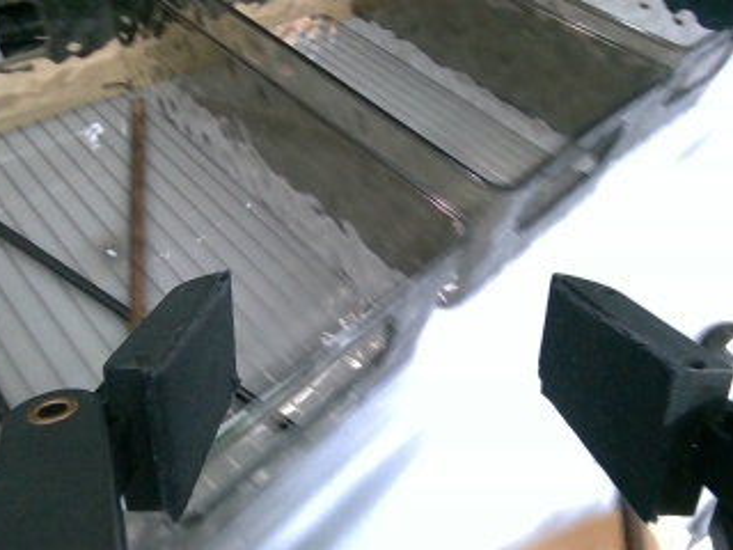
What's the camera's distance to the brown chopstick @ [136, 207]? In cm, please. 24.5 centimeters.
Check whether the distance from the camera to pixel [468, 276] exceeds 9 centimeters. Yes.
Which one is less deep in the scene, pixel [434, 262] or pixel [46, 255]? Pixel [434, 262].
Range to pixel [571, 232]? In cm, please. 28.2 centimeters.
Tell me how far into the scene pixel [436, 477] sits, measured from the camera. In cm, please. 18.9 centimeters.
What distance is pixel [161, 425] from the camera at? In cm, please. 6.6 centimeters.
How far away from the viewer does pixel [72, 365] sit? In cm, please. 19.1 centimeters.
